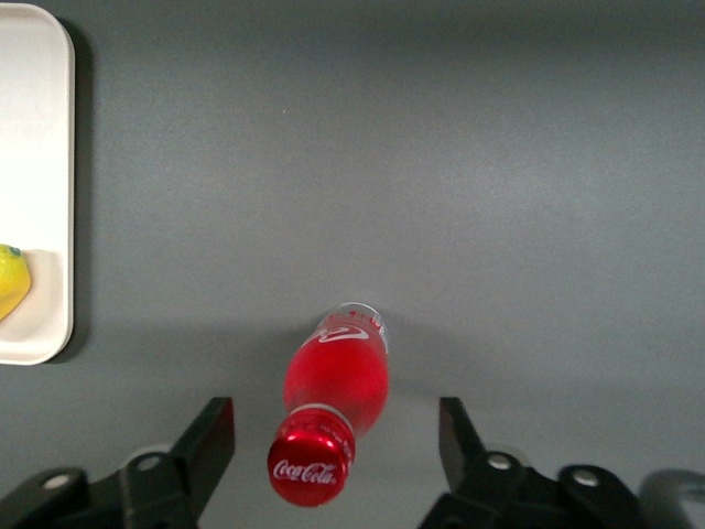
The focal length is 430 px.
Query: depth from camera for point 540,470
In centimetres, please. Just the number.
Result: 31.4
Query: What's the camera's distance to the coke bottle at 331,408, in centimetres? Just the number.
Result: 14.5
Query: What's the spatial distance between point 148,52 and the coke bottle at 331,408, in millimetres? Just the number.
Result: 306
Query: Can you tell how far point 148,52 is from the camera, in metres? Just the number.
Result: 0.314
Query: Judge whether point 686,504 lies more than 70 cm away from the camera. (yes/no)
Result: no
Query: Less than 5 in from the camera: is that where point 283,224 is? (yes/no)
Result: no
